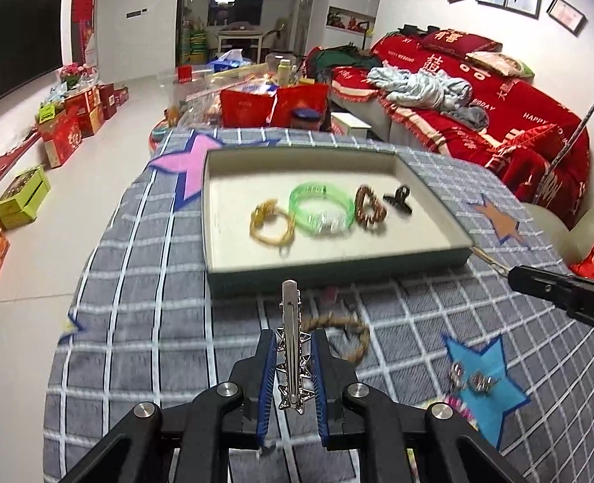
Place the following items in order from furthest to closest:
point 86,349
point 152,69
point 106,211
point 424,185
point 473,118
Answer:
1. point 152,69
2. point 473,118
3. point 106,211
4. point 424,185
5. point 86,349

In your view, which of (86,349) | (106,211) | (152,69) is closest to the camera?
(86,349)

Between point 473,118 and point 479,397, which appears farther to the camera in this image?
point 473,118

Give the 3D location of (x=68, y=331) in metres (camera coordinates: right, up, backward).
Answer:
(-0.198, -0.071, -0.163)

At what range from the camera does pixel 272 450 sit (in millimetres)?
136

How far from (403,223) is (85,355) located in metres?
0.364

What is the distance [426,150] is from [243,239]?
1.295 meters

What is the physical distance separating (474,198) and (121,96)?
342.6 centimetres

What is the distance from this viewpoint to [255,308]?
0.699 feet

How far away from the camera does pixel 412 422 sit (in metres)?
0.062

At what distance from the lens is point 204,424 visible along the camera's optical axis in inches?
2.26

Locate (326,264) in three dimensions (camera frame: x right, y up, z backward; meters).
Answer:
(0.023, -0.018, -0.215)

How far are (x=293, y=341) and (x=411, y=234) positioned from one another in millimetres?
241

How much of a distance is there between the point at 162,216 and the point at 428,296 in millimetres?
296

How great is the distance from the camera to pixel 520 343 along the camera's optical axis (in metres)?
0.214

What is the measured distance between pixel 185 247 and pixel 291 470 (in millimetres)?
214

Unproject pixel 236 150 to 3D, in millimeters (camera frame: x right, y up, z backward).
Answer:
(-80, 122, -341)

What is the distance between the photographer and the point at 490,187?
1.618 feet

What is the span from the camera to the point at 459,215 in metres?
0.373

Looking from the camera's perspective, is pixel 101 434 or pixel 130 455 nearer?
pixel 130 455

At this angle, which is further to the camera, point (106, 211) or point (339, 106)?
point (339, 106)

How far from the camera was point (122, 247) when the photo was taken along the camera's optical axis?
24.0 centimetres

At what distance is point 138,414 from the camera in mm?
56
